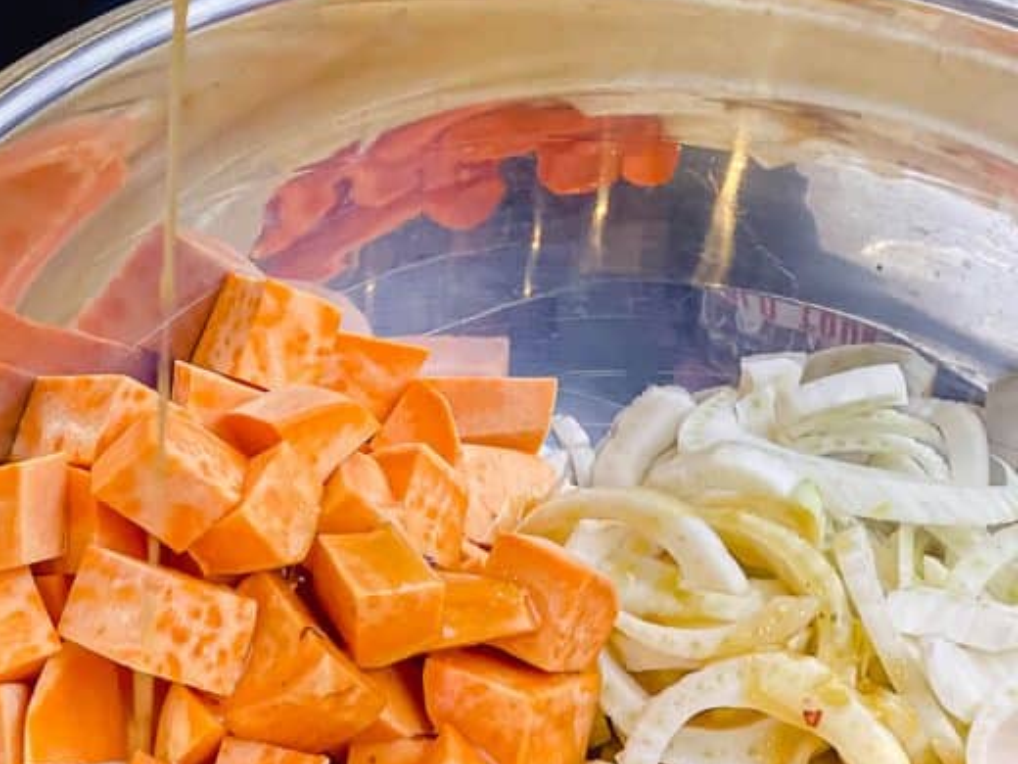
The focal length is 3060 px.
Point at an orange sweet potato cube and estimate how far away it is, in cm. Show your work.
Position in the image: (161, 621)
Edge pixels: (73, 590), (249, 653)
Span in the image = sqrt((249 - 73)^2 + (653 - 590)^2) = 187 px
Actual span: about 2.6 cm
Distance = focal length * actual span / span in the image = 3060 * 2.6 / 187 = 42.5 cm
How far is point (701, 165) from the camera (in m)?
0.498
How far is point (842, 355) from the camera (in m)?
0.494
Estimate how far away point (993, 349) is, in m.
0.491
